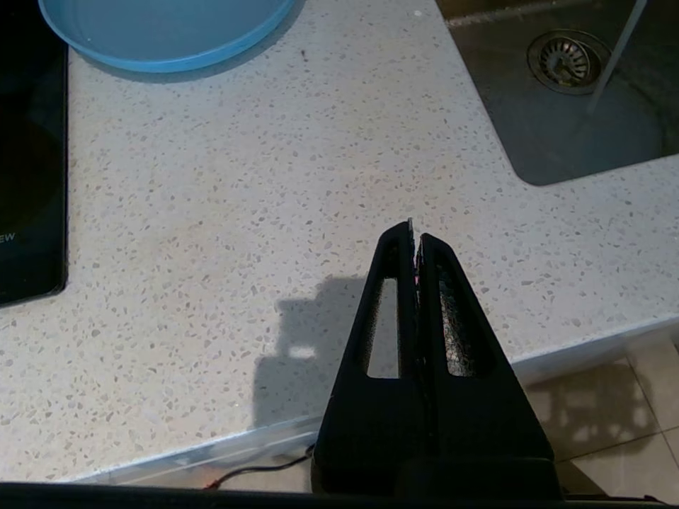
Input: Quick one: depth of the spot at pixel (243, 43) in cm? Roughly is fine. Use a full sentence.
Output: The photo places the spot at pixel (243, 43) at a depth of 33 centimetres.
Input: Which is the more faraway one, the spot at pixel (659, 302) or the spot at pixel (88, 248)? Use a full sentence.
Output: Depth comparison of the spot at pixel (659, 302) and the spot at pixel (88, 248): the farther is the spot at pixel (88, 248).
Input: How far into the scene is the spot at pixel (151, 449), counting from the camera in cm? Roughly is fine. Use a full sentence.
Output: Relative to the camera, the spot at pixel (151, 449) sits at a depth of 24 centimetres.
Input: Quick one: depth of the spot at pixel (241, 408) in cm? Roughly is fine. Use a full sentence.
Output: In this image, the depth of the spot at pixel (241, 408) is roughly 25 centimetres.
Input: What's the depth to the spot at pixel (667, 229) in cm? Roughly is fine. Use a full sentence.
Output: The spot at pixel (667, 229) has a depth from the camera of 27 centimetres.
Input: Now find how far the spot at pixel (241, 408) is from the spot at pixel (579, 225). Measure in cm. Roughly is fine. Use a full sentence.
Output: As the crow flies, the spot at pixel (579, 225) to the spot at pixel (241, 408) is 22 centimetres.
